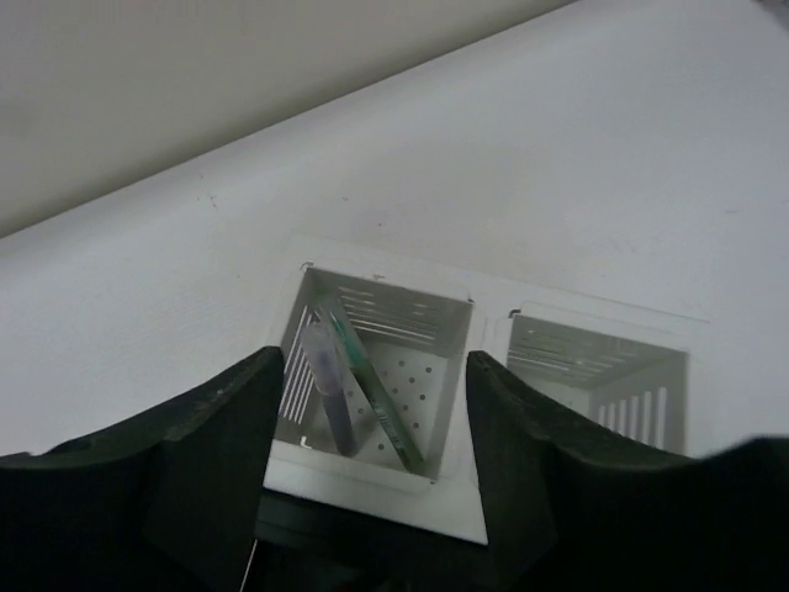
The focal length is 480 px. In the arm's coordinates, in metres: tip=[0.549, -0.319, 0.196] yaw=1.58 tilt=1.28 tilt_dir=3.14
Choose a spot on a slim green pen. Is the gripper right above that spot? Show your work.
Slim green pen: pixel (380, 405)
Going straight down, the gripper lands at: (371, 432)
Error right in the image ~ 0.004 m
Error up in the image ~ 0.007 m
Image right, in the arm's axes = (cos(yaw), sin(yaw)) = (cos(1.58), sin(1.58)) = (-0.009, 1.000)
Image up, in the arm's axes = (-sin(yaw), cos(yaw)) = (-1.000, -0.009)
Move = error right * image right + error up * image up = 0.004 * (-0.009, 1.000) + 0.007 * (-1.000, -0.009) = (-0.007, 0.004) m
Goal = tip + move = (0.549, -0.319) + (-0.007, 0.004) = (0.542, -0.315) m
Distance to move = sqrt((-0.007)**2 + 0.004**2) = 0.008 m
Lined up (within 0.02 m)? 0.008 < 0.02, so yes
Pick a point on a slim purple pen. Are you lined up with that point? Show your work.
Slim purple pen: pixel (331, 392)
Going straight down, the gripper lands at: (371, 432)
Error right in the image ~ -0.020 m
Error up in the image ~ 0.007 m
Image right, in the arm's axes = (cos(yaw), sin(yaw)) = (cos(1.58), sin(1.58)) = (-0.009, 1.000)
Image up, in the arm's axes = (-sin(yaw), cos(yaw)) = (-1.000, -0.009)
Move = error right * image right + error up * image up = -0.020 * (-0.009, 1.000) + 0.007 * (-1.000, -0.009) = (-0.007, -0.020) m
Goal = tip + move = (0.549, -0.319) + (-0.007, -0.020) = (0.542, -0.339) m
Distance to move = sqrt((-0.007)**2 + (-0.020)**2) = 0.021 m
Lined up (within 0.02 m)? 0.021 >= 0.02, so no
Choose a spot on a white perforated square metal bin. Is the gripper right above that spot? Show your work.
White perforated square metal bin: pixel (407, 307)
Going straight down, the gripper lands at: (371, 432)
Error right in the image ~ 0.015 m
Error up in the image ~ 0.043 m
Image right, in the arm's axes = (cos(yaw), sin(yaw)) = (cos(1.58), sin(1.58)) = (-0.009, 1.000)
Image up, in the arm's axes = (-sin(yaw), cos(yaw)) = (-1.000, -0.009)
Move = error right * image right + error up * image up = 0.015 * (-0.009, 1.000) + 0.043 * (-1.000, -0.009) = (-0.043, 0.015) m
Goal = tip + move = (0.549, -0.319) + (-0.043, 0.015) = (0.506, -0.304) m
Distance to move = sqrt((-0.043)**2 + 0.015**2) = 0.046 m
Lined up (within 0.02 m)? 0.046 >= 0.02, so no
